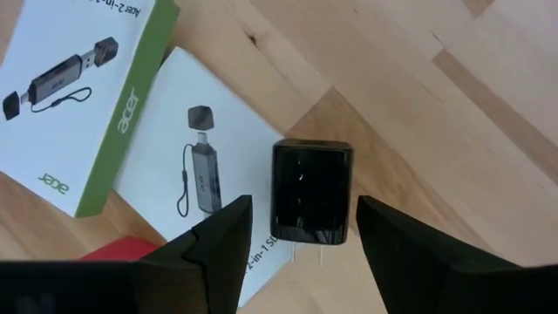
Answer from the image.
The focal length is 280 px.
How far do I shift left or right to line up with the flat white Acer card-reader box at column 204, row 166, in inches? left: 1.9 inches
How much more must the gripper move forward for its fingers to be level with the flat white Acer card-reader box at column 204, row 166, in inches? 1.5 inches
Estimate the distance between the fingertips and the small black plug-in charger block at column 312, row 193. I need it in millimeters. 7 millimeters
